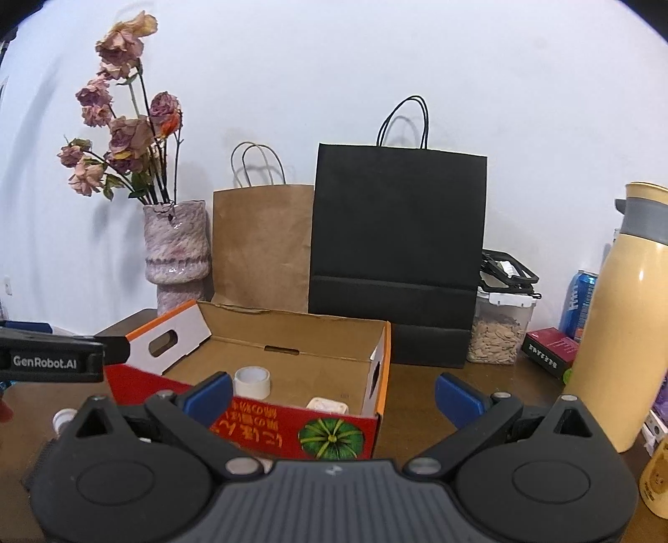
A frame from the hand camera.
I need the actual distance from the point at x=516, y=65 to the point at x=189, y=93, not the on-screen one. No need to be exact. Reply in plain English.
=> Estimated: 69 centimeters.
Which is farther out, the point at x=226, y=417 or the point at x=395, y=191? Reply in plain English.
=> The point at x=395, y=191 is further away.
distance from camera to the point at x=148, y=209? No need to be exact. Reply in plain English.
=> Depth: 47 centimeters.
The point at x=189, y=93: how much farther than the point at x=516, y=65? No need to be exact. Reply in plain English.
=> Roughly 12 centimeters.
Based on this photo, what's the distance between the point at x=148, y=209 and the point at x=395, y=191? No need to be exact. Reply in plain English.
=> My estimate is 43 centimeters.
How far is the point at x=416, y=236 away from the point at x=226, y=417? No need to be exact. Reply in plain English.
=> I'd say 34 centimeters.
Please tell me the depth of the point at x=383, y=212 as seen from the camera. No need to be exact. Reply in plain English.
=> Estimated at 43 centimeters.
